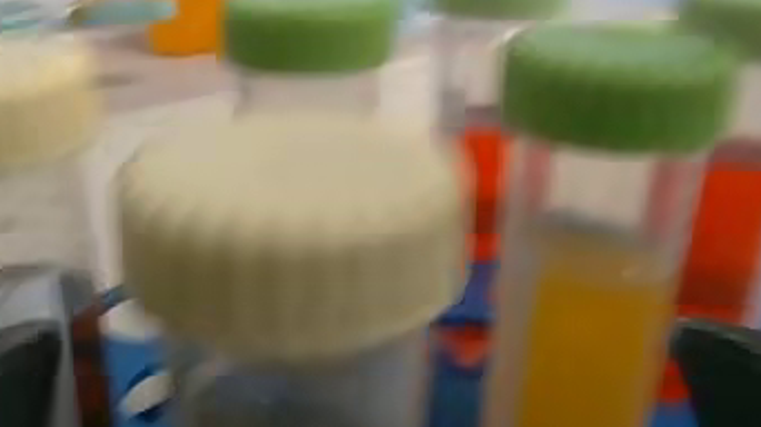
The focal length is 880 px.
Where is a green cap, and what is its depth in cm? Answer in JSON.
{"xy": [630, 90], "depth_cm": 11.5}
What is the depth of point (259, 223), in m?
0.071
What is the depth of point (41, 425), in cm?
9.8
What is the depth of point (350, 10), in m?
0.156
